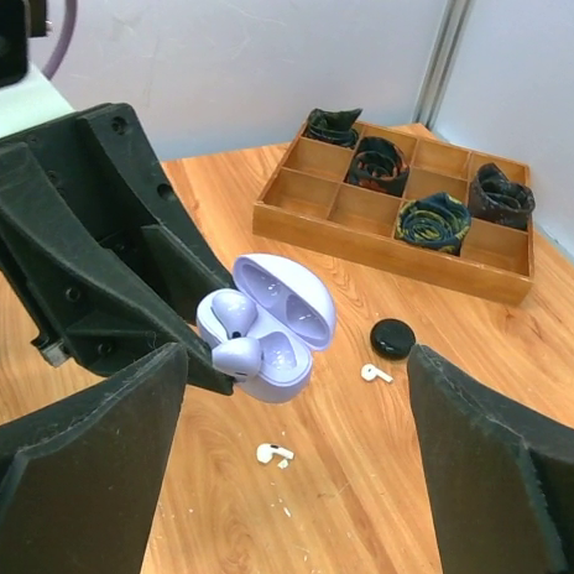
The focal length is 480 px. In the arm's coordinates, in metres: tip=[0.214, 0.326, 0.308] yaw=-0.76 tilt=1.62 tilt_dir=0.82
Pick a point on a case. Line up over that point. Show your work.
Case: pixel (293, 327)
Going straight down, the gripper lands at: (288, 393)
Error right in the image ~ 0.000 m
Error up in the image ~ 0.023 m
Image right, in the arm's axes = (cos(yaw), sin(yaw)) = (cos(-0.76), sin(-0.76)) = (0.725, -0.689)
Image up, in the arm's axes = (-sin(yaw), cos(yaw)) = (0.689, 0.725)
Move = error right * image right + error up * image up = 0.000 * (0.725, -0.689) + 0.023 * (0.689, 0.725) = (0.016, 0.017) m
Goal = tip + move = (0.214, 0.326) + (0.016, 0.017) = (0.230, 0.343) m
Distance to move = sqrt(0.016**2 + 0.017**2) = 0.023 m
Lined up before moving (within 0.02 m)? 0.023 >= 0.02, so no
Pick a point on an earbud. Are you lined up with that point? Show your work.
Earbud: pixel (234, 309)
Going straight down, the gripper lands at: (288, 393)
Error right in the image ~ -0.022 m
Error up in the image ~ 0.025 m
Image right, in the arm's axes = (cos(yaw), sin(yaw)) = (cos(-0.76), sin(-0.76)) = (0.725, -0.689)
Image up, in the arm's axes = (-sin(yaw), cos(yaw)) = (0.689, 0.725)
Move = error right * image right + error up * image up = -0.022 * (0.725, -0.689) + 0.025 * (0.689, 0.725) = (0.001, 0.033) m
Goal = tip + move = (0.214, 0.326) + (0.001, 0.033) = (0.215, 0.359) m
Distance to move = sqrt(0.001**2 + 0.033**2) = 0.033 m
Lined up (within 0.02 m)? 0.033 >= 0.02, so no
